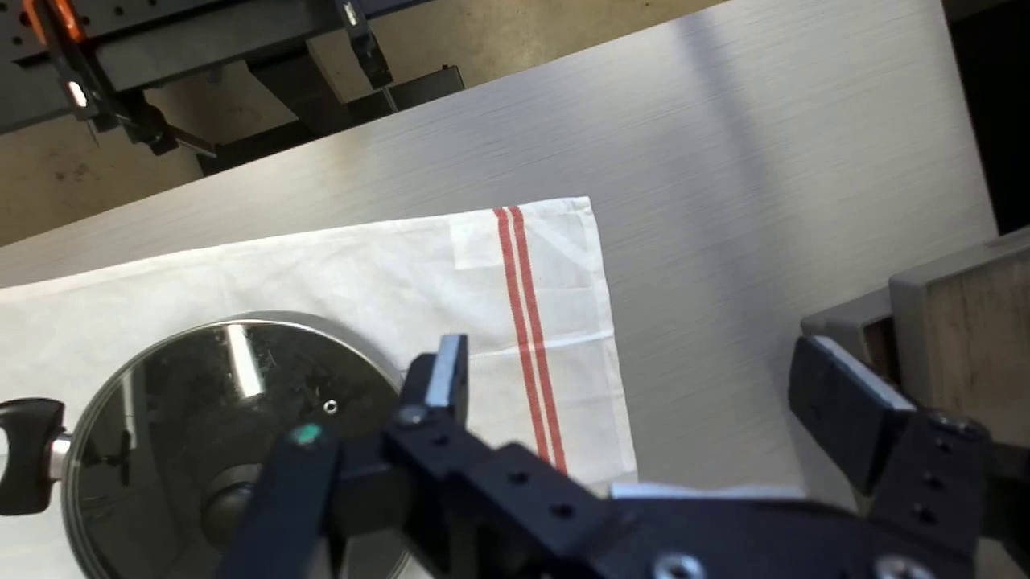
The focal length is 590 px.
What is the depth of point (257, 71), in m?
0.78
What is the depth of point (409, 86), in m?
1.35
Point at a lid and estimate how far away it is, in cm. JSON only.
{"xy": [262, 372], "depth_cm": 41.8}
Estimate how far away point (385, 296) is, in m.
0.54
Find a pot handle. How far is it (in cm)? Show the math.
Location: (30, 415)
Edges: (32, 398), (32, 513)
Apparent size = 513 - 398 = 115 px
Real size ≈ 7.9 cm
Distance = focal length * real size / apparent size = 590 * 7.9 / 115 = 40.5 cm
